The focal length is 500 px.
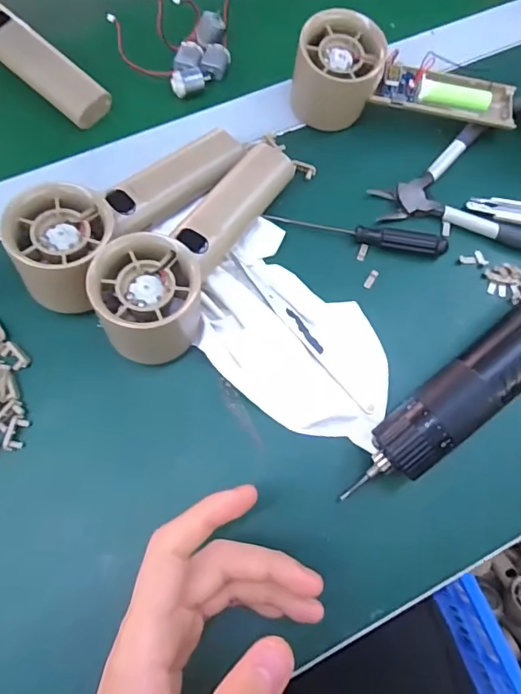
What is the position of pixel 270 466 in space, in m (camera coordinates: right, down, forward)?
(0.006, 0.068, 0.295)

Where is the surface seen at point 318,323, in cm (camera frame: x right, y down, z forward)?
(3.6, -1.6, 30.7)

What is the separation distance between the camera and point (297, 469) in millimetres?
295

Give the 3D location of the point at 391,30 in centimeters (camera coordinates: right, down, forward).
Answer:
(10.9, -26.4, 38.9)

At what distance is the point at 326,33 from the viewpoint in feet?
1.031

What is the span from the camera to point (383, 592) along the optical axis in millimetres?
278

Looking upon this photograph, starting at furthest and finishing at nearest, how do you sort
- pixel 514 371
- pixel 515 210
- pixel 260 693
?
pixel 515 210 → pixel 514 371 → pixel 260 693

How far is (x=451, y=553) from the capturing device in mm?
281

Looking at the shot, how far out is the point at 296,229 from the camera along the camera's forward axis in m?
0.326

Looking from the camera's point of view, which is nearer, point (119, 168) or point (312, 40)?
point (312, 40)

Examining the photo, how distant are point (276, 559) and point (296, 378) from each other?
10.3 centimetres

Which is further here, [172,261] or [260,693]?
[172,261]

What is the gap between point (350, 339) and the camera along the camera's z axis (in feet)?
1.006

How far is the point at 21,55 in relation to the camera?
34.1cm

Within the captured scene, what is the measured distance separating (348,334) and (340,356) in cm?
1.5

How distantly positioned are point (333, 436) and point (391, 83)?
239 mm

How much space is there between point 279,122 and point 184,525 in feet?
0.919

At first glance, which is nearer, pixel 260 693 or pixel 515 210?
pixel 260 693

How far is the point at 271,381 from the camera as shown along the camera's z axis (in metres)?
0.300

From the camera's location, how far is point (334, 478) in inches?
11.53

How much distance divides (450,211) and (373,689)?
33.2cm

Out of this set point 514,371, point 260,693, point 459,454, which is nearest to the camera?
point 260,693

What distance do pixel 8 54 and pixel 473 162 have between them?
0.344 meters
